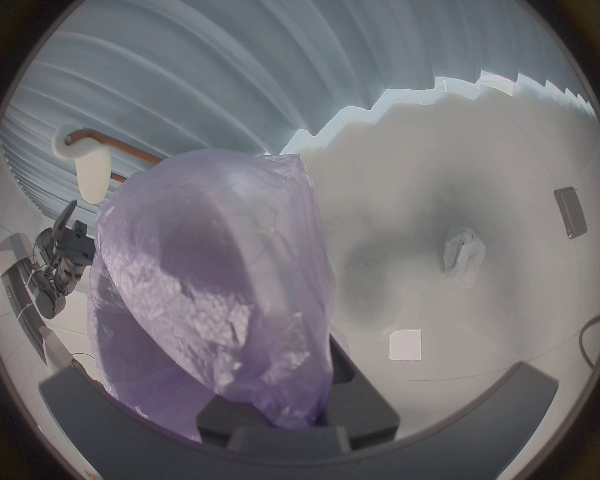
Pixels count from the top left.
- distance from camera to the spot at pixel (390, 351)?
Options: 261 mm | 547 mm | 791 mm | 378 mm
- 261 mm
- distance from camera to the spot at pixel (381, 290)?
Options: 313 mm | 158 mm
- 313 mm
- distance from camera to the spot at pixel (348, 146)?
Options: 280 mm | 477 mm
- 477 mm
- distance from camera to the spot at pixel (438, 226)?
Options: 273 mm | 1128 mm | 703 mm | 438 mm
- 273 mm
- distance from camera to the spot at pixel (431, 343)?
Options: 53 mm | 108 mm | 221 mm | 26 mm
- 221 mm
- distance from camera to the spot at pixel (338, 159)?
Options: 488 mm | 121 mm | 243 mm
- 488 mm
